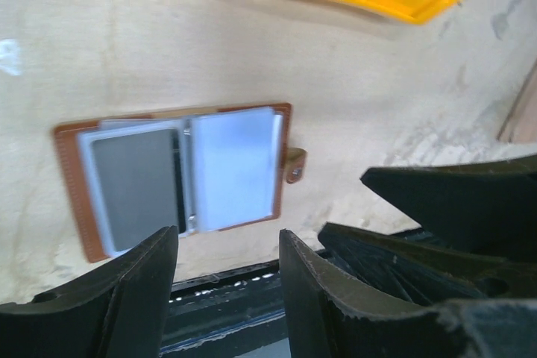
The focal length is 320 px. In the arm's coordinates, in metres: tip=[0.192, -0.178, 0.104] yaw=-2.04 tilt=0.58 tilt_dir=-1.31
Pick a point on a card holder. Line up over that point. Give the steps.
Card holder: pixel (185, 168)
Spot straight below the gripper: (175, 165)
Offset right in the picture ≈ 0.006 m
Offset up in the picture ≈ -0.004 m
Picture right, in the arm's axes = (cos(yaw), sin(yaw)) = (cos(-2.04), sin(-2.04)) = (-0.452, -0.892)
Picture up, in the arm's axes = (-sin(yaw), cos(yaw)) = (0.892, -0.452)
Move = offset right · picture right + offset up · picture up = 0.006 · (-0.452, -0.892) + (-0.004) · (0.892, -0.452) = (-0.006, -0.004) m
Target = tip + move = (0.192, -0.178) + (-0.006, -0.004) = (0.186, -0.182) m
Distance to move = √((-0.006)² + (-0.004)²) = 0.007 m
Lined up to begin with (within 0.02 m)? 0.007 < 0.02, so yes
